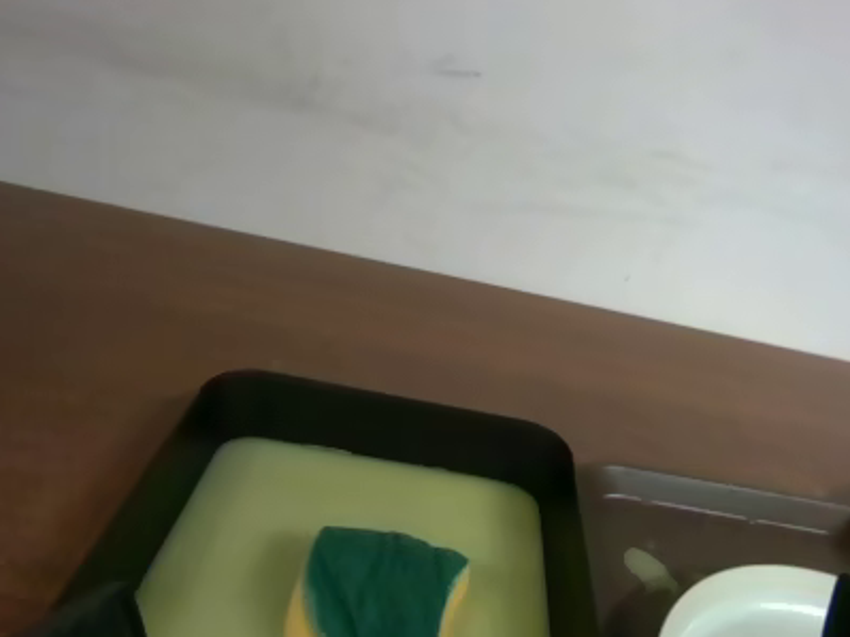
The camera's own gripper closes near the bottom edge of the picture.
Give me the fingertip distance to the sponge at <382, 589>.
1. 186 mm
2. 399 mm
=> 1
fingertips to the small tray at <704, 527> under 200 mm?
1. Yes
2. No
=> 2
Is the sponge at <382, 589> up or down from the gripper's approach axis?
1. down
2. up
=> 1
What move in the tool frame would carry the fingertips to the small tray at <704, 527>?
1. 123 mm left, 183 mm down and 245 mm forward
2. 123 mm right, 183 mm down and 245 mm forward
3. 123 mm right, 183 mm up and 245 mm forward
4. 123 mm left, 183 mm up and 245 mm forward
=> 2
